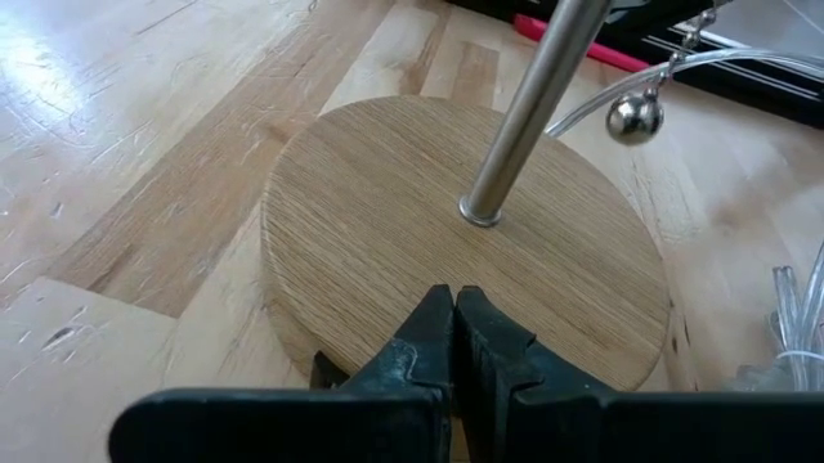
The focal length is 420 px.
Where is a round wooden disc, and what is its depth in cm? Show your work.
Location: (370, 238)
Edges: (264, 226), (657, 252)
Apparent span = sqrt((657 - 264)^2 + (252 - 226)^2) = 394 px
Real span ≈ 13.6 cm
Depth = focal length * real span / apparent span = 420 * 13.6 / 394 = 14.5 cm
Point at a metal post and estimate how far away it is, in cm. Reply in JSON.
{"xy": [554, 76], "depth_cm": 10.6}
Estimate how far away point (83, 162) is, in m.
0.145
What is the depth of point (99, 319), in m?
0.115
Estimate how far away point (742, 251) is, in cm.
19.1
